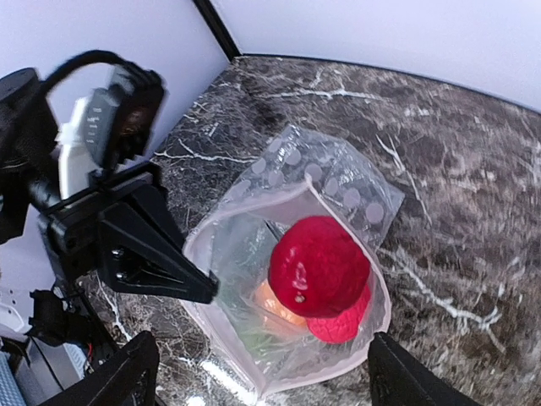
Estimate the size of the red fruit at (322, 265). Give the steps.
Real size ≈ 6.2 cm
Edges: (283, 304), (351, 237)
Size in the image = √((351 − 283)² + (304 − 237)²) = 95 px
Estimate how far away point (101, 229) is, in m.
0.151
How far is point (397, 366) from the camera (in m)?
0.069
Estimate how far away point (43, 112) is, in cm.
15.8
